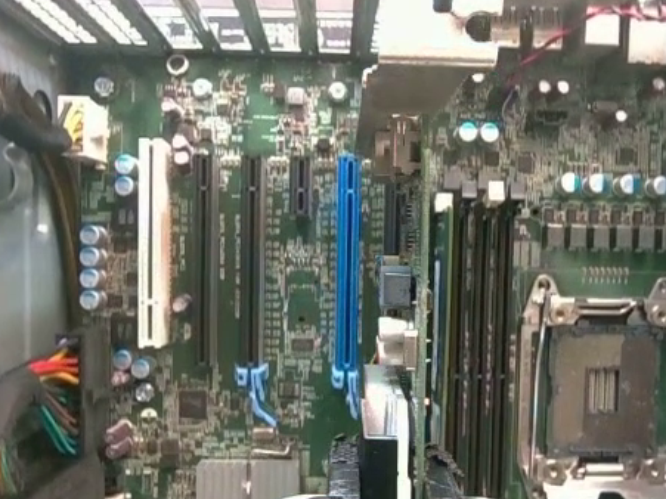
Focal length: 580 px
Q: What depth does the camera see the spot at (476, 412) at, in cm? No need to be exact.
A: 25 cm
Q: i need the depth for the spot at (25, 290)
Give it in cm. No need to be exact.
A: 23 cm
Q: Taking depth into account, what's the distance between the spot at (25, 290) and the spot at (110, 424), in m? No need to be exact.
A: 0.07 m
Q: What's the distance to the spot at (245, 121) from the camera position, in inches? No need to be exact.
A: 10 in
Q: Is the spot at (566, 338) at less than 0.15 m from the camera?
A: nope
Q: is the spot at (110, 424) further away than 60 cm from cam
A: nope
